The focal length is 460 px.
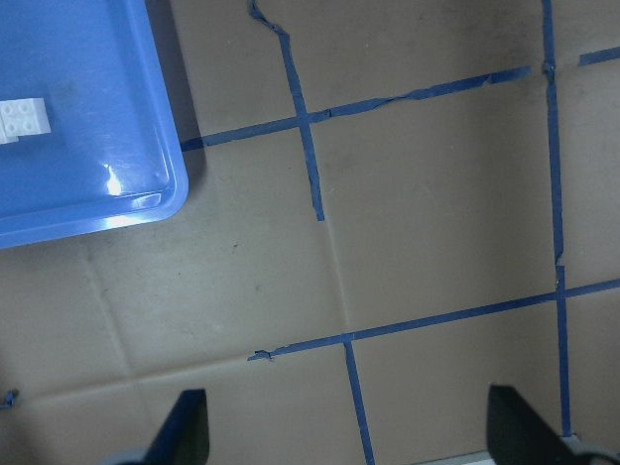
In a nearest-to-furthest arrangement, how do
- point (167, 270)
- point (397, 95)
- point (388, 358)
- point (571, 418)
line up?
point (397, 95)
point (167, 270)
point (388, 358)
point (571, 418)

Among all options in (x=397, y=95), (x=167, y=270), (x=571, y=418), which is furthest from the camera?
(x=571, y=418)

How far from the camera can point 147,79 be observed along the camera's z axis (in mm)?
401

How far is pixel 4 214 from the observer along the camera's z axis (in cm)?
46.2

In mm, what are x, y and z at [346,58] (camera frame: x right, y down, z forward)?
(34, -162, 425)

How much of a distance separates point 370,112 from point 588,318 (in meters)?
0.341

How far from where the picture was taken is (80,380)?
20.48 inches

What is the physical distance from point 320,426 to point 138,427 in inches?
8.44

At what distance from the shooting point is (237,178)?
45.6 cm

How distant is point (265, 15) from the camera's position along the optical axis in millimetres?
412

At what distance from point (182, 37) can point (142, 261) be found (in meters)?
0.225

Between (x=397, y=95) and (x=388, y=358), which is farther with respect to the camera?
(x=388, y=358)

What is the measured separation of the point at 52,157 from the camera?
0.445m

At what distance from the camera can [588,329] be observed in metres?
0.518

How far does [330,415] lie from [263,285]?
0.184 m

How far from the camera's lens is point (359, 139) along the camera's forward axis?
0.447 meters

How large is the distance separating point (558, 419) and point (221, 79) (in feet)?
1.802

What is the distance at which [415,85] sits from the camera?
0.434 m

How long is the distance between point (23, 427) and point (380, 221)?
0.477 metres

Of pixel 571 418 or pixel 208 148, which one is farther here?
pixel 571 418

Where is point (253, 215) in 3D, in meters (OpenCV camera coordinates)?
(-0.058, -0.017, 0.468)

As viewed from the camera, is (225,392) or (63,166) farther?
(225,392)

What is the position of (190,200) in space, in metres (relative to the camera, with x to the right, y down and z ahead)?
(-0.119, -0.032, 0.461)
